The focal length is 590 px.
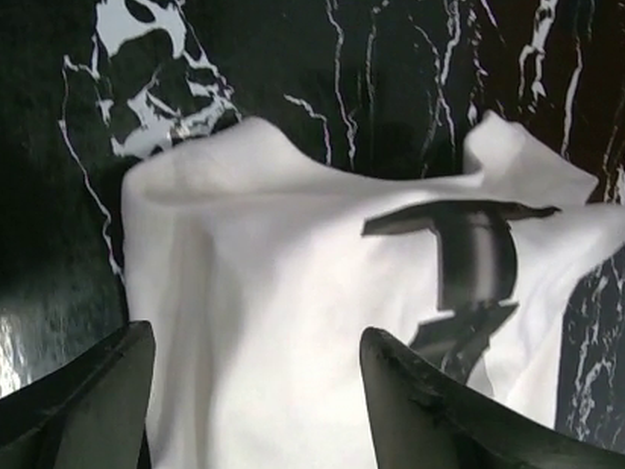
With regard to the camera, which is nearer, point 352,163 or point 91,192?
point 91,192

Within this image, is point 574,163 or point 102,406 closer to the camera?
point 102,406

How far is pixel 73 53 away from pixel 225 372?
98mm

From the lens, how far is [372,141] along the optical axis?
241 mm

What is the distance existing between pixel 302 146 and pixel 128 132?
0.068m

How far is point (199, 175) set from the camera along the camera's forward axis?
0.181 metres

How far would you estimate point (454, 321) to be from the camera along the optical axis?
229mm

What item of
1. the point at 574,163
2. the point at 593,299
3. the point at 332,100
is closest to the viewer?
the point at 332,100

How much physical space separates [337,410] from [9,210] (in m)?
0.122

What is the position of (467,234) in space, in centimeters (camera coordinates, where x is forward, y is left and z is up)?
(22.8, -5.8, 0.0)

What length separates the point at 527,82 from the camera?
30.9 cm

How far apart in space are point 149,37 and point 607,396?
0.478 metres

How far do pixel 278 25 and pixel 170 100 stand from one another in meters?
0.047

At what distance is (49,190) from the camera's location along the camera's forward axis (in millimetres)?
158

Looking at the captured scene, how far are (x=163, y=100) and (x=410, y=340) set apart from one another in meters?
0.121

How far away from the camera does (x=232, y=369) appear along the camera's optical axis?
6.70 inches

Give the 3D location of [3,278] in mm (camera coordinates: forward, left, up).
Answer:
(154, 84, -12)

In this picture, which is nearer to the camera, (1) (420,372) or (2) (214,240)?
(1) (420,372)

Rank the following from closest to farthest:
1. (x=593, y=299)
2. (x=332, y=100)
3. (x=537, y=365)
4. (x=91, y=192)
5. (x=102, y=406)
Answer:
1. (x=102, y=406)
2. (x=91, y=192)
3. (x=332, y=100)
4. (x=537, y=365)
5. (x=593, y=299)

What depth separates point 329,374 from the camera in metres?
0.195

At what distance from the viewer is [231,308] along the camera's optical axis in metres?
0.170

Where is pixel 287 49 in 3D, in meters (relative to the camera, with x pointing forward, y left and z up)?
(0.203, 0.009, 0.062)

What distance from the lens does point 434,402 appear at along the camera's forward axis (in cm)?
9.3
